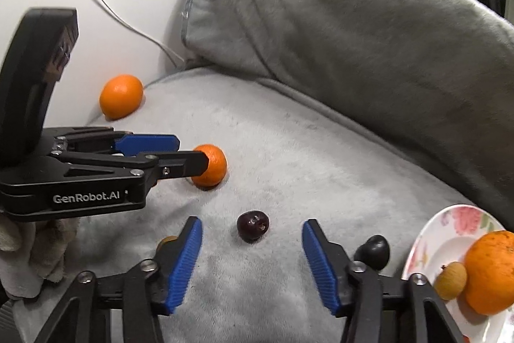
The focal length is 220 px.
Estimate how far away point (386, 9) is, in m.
0.138
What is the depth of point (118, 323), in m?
0.108
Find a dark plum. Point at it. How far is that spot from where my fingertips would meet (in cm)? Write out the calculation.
Where the fingertips would meet: at (251, 227), depth ≈ 12.9 cm
Dark plum: at (252, 225), depth ≈ 15.3 cm
Forward = object depth - fingertip depth = 15.3 - 12.9 = 2.4 cm
Right of the fingertips ≈ 0.1 cm
Down from the fingertips ≈ 0.5 cm
Straight-line distance = √(forward² + right² + down²) = √(2.4² + 0.1² + 0.5²) = 2.5 cm
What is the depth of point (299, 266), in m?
0.144
